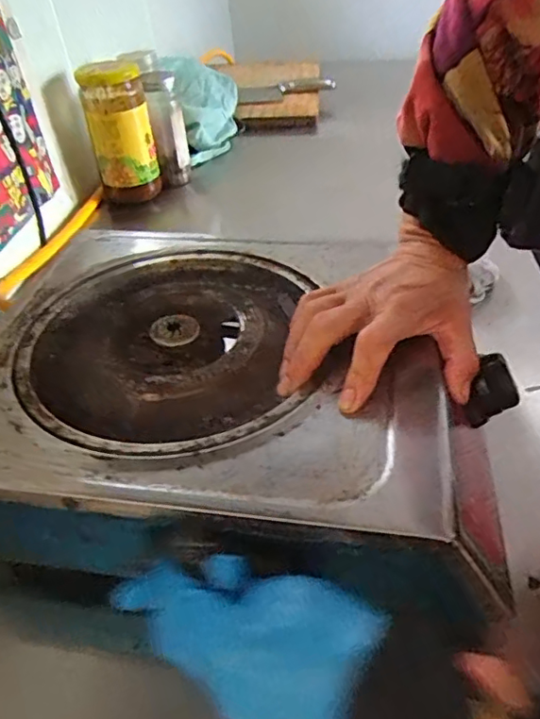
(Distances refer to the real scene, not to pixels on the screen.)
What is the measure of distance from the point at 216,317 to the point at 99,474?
0.157 metres

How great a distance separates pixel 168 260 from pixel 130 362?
0.435 ft

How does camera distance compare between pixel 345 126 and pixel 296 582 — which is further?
pixel 345 126

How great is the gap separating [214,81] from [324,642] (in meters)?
1.030

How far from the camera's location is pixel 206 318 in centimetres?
42.6

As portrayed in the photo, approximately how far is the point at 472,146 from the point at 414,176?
40 mm

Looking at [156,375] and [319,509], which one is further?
[156,375]

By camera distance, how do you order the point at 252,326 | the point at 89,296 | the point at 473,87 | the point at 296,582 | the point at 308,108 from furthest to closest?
the point at 308,108, the point at 89,296, the point at 252,326, the point at 473,87, the point at 296,582

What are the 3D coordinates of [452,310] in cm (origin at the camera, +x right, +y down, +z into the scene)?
(11.9, -3.2, 37.0)

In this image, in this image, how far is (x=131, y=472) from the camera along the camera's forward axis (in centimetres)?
31.1

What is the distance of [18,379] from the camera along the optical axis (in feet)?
1.233

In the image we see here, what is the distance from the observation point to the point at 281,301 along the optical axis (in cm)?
45.1

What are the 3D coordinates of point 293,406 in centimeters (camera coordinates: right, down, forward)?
(1.4, 2.8, 34.6)

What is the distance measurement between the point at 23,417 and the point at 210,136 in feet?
2.341

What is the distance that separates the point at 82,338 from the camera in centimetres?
42.0

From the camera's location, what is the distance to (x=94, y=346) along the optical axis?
40.8 centimetres

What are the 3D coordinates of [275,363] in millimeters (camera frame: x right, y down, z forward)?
(4, 3, 383)

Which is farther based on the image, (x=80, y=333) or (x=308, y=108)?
(x=308, y=108)

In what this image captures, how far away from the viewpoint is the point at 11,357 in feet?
1.286

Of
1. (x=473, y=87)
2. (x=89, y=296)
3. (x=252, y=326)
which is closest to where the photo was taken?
(x=473, y=87)

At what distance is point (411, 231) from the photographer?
1.316 feet

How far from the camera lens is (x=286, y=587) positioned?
10.37 inches

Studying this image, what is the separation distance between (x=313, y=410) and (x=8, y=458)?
0.583 ft
